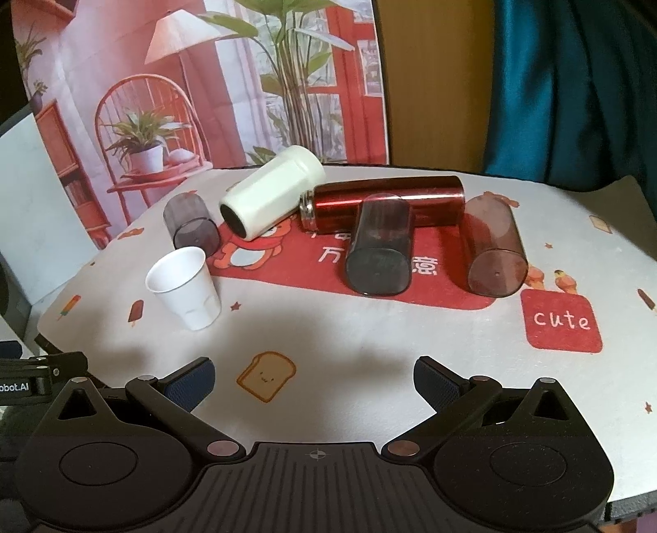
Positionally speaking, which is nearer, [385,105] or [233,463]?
[233,463]

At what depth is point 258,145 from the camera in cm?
76.6

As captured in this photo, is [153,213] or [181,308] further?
[153,213]

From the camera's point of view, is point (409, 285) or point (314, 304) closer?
point (409, 285)

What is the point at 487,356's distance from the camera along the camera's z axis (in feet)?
0.75

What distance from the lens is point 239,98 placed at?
673 millimetres

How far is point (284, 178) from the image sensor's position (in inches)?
15.03

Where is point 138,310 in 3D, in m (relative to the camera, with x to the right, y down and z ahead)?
(-0.222, 0.030, 0.341)

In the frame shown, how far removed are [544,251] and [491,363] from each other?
19.2 cm

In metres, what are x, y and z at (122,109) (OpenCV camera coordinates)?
(-0.587, -0.546, 0.688)

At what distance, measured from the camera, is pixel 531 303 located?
0.835 ft

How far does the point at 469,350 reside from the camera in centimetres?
23.7

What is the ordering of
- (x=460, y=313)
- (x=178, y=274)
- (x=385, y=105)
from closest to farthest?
(x=460, y=313) < (x=178, y=274) < (x=385, y=105)

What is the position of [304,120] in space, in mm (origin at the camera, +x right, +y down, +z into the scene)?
(-26, -420, 696)

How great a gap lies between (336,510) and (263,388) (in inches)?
8.51

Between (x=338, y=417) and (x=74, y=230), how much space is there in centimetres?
183.7

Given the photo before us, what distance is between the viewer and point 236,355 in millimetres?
274

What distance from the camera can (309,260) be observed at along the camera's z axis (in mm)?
359

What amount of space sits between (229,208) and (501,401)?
0.36 metres

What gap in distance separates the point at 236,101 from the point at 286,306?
65.0cm

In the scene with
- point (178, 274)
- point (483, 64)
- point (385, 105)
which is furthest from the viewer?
point (385, 105)

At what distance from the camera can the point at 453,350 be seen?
24.0 centimetres

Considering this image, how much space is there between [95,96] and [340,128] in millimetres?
797
